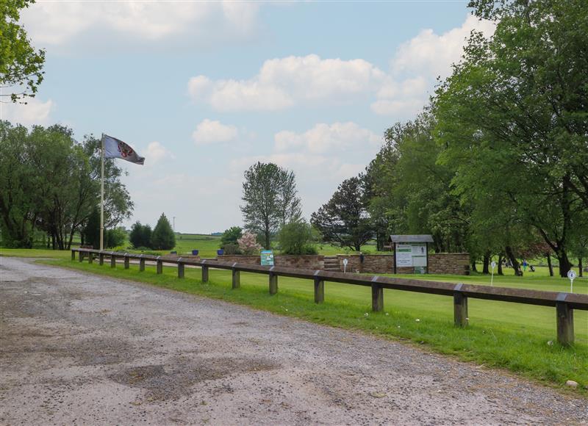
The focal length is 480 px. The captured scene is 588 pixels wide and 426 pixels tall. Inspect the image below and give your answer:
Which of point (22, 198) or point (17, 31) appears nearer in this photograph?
point (17, 31)

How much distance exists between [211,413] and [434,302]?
9001mm

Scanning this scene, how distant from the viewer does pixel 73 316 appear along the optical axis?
8.98 m

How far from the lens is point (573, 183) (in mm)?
26062

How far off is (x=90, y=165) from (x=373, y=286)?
183 ft

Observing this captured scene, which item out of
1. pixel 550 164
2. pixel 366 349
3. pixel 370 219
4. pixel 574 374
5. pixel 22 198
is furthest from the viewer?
pixel 370 219

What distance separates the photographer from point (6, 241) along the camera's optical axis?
162 ft

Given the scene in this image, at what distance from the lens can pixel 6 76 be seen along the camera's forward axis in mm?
16469

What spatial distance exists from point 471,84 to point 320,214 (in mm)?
55027

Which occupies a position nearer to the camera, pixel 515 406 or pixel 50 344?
pixel 515 406

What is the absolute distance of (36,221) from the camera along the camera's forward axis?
55688mm

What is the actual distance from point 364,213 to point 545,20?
5255cm

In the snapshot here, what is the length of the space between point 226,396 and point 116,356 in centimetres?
219

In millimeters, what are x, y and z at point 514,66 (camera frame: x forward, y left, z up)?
(23656, -10910, 7243)

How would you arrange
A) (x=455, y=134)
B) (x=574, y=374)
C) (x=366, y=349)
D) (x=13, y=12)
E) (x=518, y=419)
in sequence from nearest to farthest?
(x=518, y=419)
(x=574, y=374)
(x=366, y=349)
(x=13, y=12)
(x=455, y=134)

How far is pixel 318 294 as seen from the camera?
10641 millimetres

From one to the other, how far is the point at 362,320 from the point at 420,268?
2519 cm

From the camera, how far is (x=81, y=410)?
4078mm

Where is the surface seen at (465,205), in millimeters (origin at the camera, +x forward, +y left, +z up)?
(36969, -13248, 596)

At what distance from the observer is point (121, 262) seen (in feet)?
86.4

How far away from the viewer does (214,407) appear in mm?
4105

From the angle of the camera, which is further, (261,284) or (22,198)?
(22,198)

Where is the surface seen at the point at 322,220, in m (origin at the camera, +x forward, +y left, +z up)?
(79.25, -4.68, -1.28)
